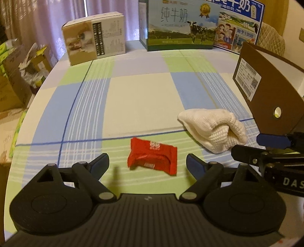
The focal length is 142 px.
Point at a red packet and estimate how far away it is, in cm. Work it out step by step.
Pixel: (153, 158)
Edge pixels: (129, 152), (176, 161)
Size in pixels = √((176 − 129)² + (161 − 152)²) = 48 px
Actual size ≈ 6.4 cm
Depth = focal length × actual size / size in pixels = 142 × 6.4 / 48 = 18.9 cm
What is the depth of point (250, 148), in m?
0.122
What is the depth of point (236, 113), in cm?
25.3
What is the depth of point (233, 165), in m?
0.181
